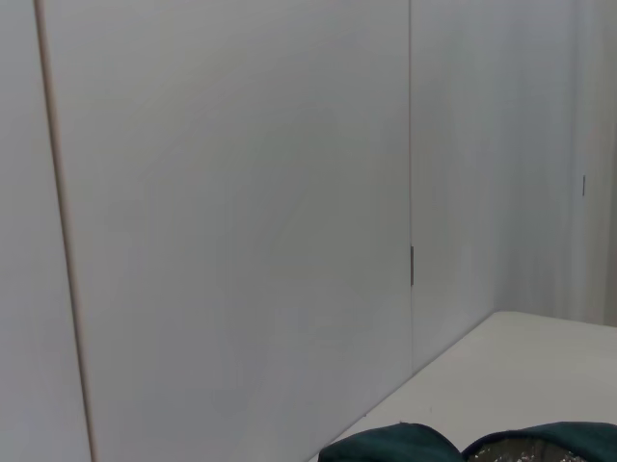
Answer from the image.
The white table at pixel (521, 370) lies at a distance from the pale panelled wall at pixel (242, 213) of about 43 cm.
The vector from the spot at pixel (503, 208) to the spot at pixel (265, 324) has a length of 51 cm.
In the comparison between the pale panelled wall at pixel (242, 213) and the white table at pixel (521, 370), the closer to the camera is the pale panelled wall.
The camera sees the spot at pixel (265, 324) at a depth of 43 cm.
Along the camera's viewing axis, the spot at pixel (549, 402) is 59 cm out.
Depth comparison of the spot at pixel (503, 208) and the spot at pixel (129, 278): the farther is the spot at pixel (503, 208).
